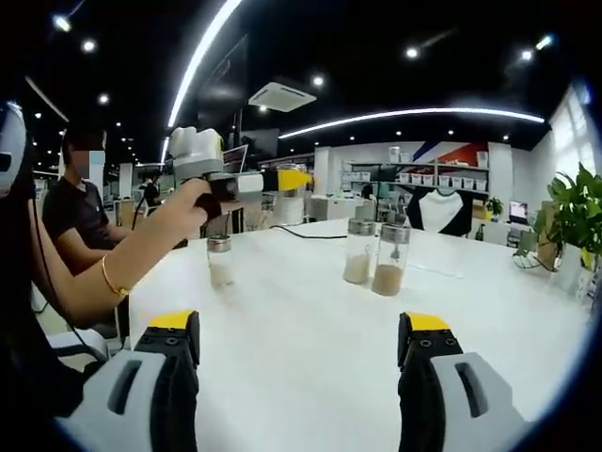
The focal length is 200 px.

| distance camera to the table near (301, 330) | 23.5 centimeters |
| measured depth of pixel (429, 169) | 406.0 centimeters |
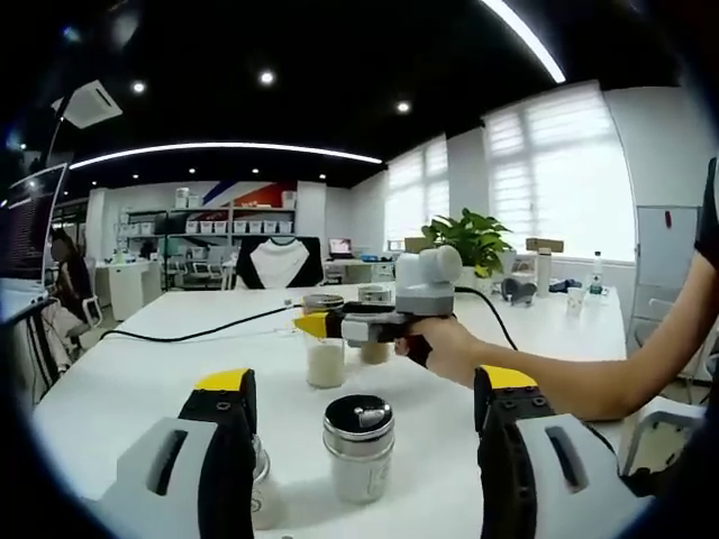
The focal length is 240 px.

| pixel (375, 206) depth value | 479.6 centimeters |
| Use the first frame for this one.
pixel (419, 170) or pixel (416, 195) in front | pixel (416, 195) |
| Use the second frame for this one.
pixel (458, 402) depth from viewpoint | 24.8 centimeters |
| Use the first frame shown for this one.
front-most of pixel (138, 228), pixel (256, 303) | pixel (138, 228) |
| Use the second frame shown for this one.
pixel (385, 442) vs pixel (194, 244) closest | pixel (385, 442) |
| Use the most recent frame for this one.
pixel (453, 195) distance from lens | 293.4 centimeters |
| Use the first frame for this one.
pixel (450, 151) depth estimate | 367.2 centimeters |
